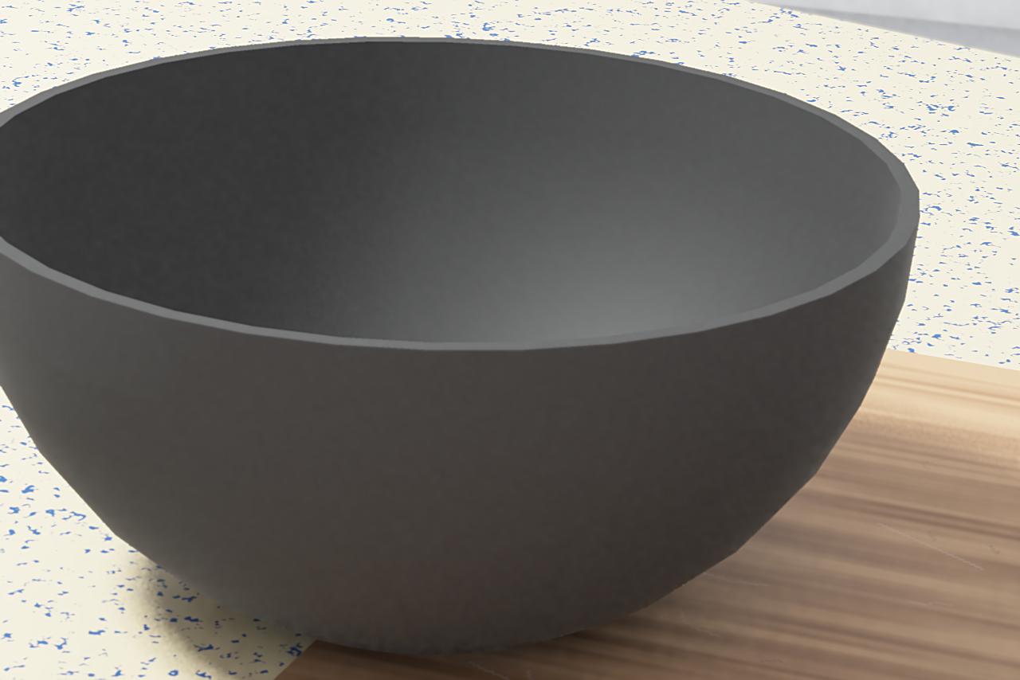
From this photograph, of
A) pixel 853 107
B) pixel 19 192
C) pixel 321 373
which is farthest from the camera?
pixel 853 107

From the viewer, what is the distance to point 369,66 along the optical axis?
0.731 m

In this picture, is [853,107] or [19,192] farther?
[853,107]

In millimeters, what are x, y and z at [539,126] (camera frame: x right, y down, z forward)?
(5, -38, 732)

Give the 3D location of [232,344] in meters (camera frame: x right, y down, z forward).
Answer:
(-0.040, 0.001, 0.594)

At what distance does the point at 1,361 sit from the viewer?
637 millimetres

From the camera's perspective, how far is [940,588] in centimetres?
68.4

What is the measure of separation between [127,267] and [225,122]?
0.110 feet

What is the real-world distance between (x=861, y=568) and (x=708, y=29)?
1.042ft

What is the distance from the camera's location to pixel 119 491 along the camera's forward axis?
62.6 centimetres

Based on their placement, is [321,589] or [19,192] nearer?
[321,589]

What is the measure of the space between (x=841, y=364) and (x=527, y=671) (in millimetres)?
72

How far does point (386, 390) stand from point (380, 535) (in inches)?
1.07

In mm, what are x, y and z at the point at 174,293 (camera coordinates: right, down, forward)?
(-59, -8, 716)

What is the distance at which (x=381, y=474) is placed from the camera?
1.965 feet

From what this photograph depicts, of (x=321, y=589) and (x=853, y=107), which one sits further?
(x=853, y=107)

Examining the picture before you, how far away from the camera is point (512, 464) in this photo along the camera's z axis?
598 mm

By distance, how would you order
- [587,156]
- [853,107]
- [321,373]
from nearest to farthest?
[321,373] → [587,156] → [853,107]

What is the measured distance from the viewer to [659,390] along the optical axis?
60.0 cm

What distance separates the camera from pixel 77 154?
2.302 ft

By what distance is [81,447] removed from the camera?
0.624 meters

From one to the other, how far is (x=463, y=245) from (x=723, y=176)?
0.050 meters

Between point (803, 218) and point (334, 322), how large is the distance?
0.088 metres
